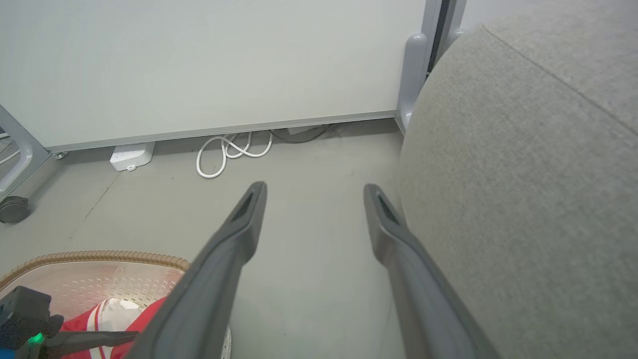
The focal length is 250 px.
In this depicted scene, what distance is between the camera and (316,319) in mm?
356

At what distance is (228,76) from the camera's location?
1.619ft

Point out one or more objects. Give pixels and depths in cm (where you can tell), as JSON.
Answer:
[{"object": "pale wall panel", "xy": [199, 65], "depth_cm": 47.5}, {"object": "caster", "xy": [13, 209]}, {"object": "looped white cable", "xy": [229, 149]}, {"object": "white power strip", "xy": [130, 155], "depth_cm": 62.4}]

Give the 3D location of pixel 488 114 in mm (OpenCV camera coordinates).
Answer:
(115, -42, 160)

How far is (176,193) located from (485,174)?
0.59 metres

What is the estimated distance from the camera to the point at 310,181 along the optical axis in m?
0.55

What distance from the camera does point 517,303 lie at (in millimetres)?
121

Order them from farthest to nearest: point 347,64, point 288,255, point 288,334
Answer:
point 347,64 > point 288,255 > point 288,334

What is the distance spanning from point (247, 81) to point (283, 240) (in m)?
0.33

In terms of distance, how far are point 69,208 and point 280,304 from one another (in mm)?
574

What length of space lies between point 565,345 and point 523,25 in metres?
0.21

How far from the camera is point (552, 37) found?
0.489 feet

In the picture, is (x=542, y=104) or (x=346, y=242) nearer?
(x=542, y=104)

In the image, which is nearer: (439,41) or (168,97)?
(439,41)

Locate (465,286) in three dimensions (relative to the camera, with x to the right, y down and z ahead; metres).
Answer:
(0.105, 0.077, 0.169)

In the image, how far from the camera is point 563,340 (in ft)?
0.31

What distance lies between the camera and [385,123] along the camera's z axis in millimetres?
674

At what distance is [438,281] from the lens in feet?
0.21
